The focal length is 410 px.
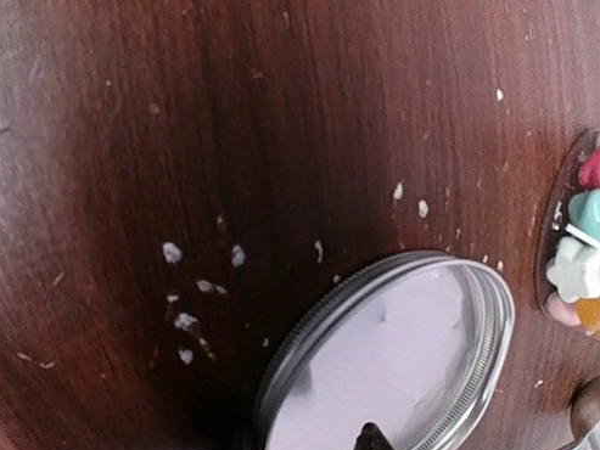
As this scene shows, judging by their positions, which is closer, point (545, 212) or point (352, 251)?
point (352, 251)

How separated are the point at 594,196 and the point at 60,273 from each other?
0.151m

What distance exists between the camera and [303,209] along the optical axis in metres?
0.084

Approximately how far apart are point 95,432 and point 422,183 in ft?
0.315

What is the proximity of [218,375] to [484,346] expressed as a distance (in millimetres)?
85

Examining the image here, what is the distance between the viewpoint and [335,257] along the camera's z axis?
0.091 meters

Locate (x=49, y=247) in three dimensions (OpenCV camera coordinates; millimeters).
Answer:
(-44, 4, 63)

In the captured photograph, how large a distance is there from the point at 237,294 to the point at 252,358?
1.7 centimetres

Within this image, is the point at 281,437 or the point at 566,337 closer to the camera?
the point at 281,437

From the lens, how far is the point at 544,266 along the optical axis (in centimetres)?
13.4

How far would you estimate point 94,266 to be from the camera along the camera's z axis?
6.8 centimetres

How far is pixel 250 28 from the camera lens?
0.069 metres

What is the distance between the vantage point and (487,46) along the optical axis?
97mm

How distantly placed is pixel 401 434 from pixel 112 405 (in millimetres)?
88

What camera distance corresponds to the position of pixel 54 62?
0.055 m

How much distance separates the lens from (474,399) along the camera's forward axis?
12.4 cm

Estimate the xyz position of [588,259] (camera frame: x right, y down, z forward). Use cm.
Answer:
(9.7, 1.2, 11.6)

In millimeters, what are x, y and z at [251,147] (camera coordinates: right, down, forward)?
(-9, -14, 76)

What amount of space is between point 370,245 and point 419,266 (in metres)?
0.013

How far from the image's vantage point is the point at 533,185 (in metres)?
0.123

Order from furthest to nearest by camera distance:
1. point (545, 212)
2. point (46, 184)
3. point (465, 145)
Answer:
point (545, 212) > point (465, 145) > point (46, 184)

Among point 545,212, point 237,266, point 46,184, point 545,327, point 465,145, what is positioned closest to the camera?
point 46,184
